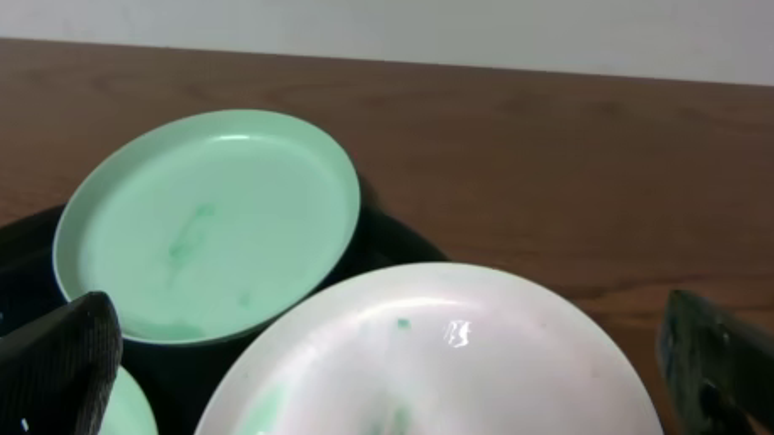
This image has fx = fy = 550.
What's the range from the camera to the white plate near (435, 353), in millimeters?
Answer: It's 268 mm away.
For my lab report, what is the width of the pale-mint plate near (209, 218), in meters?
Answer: Best guess: 0.180 m.
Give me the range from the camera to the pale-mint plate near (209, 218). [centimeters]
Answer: 34.8 cm.
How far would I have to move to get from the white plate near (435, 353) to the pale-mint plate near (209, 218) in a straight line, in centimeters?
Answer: Roughly 16.7 cm.
